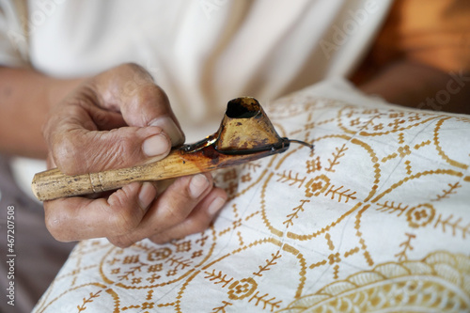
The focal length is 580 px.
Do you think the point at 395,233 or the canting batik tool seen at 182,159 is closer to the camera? point at 395,233
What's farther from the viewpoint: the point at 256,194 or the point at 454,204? point at 256,194
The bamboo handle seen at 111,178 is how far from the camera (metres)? 0.308
